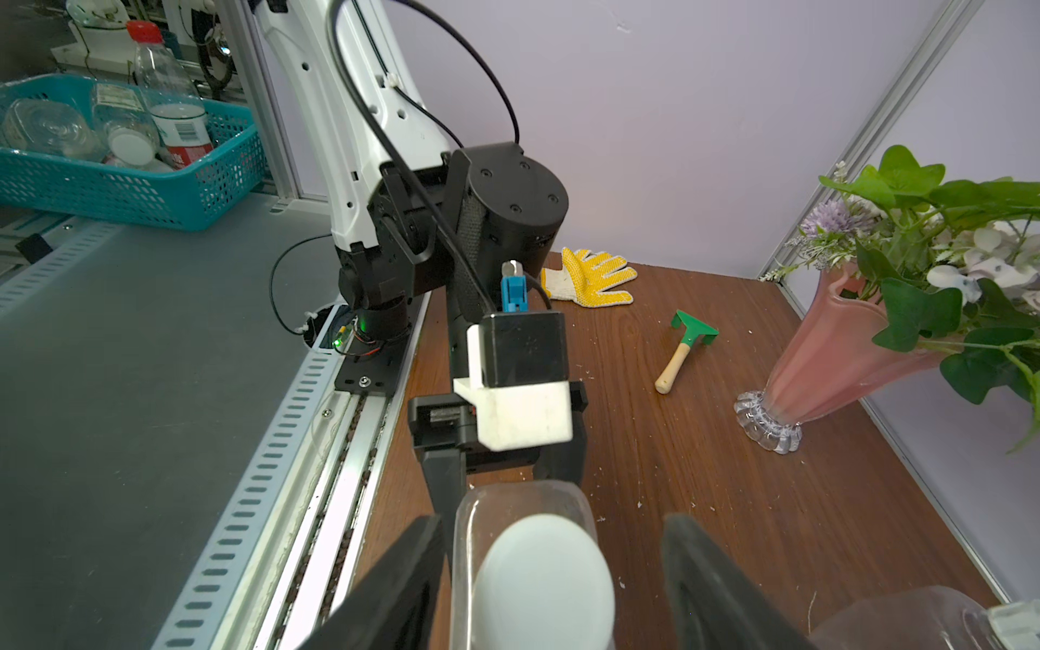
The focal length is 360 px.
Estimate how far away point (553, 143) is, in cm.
64.4
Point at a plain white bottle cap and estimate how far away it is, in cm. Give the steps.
Location: (543, 587)
Opposite edges: (474, 581), (611, 581)
Size in the image = 611 - 474 = 137 px
Actual size ~ 3.4 cm
Depth = focal length * actual size / size in the image = 360 * 3.4 / 137 = 8.9 cm
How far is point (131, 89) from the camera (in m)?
0.570
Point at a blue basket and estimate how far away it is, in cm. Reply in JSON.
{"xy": [182, 199], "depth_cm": 56.5}
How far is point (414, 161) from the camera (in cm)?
27.1
